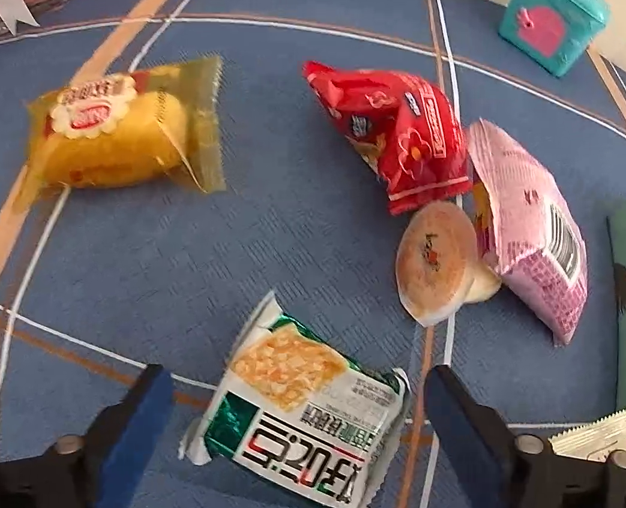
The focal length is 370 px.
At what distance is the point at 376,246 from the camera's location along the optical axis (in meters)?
0.16

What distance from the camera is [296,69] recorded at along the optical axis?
0.20 metres

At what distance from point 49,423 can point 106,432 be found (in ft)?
0.28

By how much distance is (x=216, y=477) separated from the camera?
119mm

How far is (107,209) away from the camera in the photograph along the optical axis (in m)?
0.16

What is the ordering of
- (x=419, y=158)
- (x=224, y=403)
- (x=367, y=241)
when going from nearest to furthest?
(x=224, y=403) → (x=419, y=158) → (x=367, y=241)

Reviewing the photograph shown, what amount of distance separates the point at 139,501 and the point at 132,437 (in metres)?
0.07

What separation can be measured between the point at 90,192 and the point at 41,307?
6.2 cm

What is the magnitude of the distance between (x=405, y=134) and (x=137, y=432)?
135 millimetres

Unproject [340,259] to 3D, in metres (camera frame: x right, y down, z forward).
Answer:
(0.012, 0.003, 0.158)

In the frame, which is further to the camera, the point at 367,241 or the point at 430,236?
the point at 367,241

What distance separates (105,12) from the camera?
0.735 ft

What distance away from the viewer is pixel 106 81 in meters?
0.13

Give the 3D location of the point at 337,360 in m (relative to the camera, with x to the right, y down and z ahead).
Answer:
(0.008, 0.035, 0.119)

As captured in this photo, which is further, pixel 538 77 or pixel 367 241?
pixel 538 77

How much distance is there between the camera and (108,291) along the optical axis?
0.14m

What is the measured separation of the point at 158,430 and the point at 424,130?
0.471ft

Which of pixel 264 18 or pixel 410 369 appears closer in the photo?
pixel 410 369

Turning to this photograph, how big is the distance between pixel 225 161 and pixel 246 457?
13.1 cm

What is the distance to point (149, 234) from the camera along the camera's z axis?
15.4 centimetres

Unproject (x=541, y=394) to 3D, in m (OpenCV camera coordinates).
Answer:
(0.110, 0.065, 0.142)

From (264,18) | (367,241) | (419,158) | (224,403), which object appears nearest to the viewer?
(224,403)

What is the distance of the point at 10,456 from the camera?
106 millimetres
